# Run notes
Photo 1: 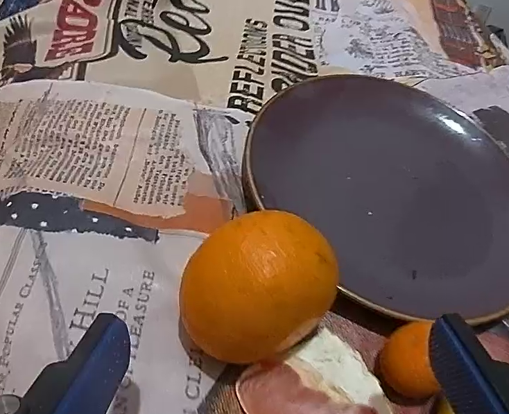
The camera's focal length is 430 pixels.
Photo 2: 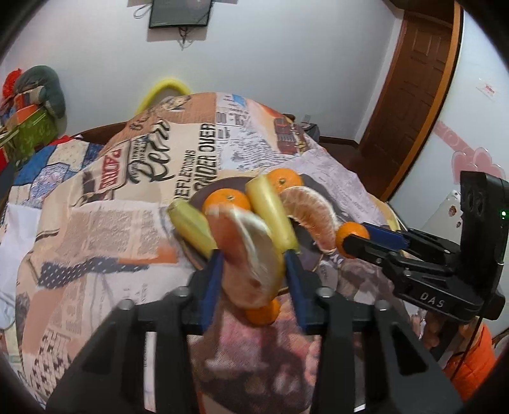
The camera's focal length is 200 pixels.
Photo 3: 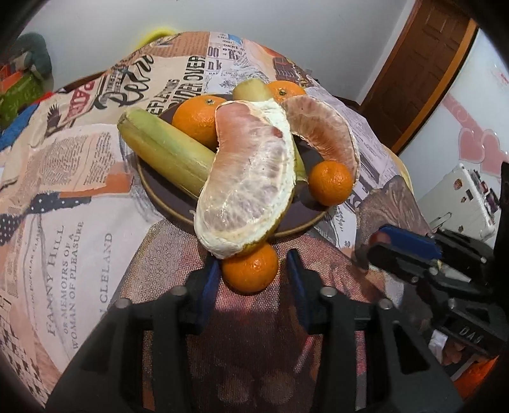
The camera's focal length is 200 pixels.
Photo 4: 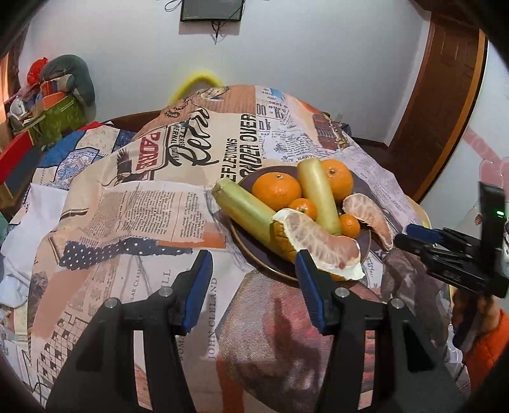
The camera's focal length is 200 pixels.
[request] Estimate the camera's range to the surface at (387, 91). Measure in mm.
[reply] 1460 millimetres
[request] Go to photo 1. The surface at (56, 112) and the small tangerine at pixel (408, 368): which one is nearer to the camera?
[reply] the small tangerine at pixel (408, 368)
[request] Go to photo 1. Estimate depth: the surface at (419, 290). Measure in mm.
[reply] 203 millimetres
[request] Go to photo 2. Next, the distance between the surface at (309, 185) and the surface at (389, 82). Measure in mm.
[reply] 2198 millimetres
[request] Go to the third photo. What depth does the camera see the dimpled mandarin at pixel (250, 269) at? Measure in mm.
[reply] 103 millimetres
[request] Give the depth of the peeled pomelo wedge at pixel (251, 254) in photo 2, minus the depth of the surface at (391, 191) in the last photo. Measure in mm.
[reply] -249 millimetres
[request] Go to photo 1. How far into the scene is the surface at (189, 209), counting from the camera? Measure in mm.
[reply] 214 millimetres
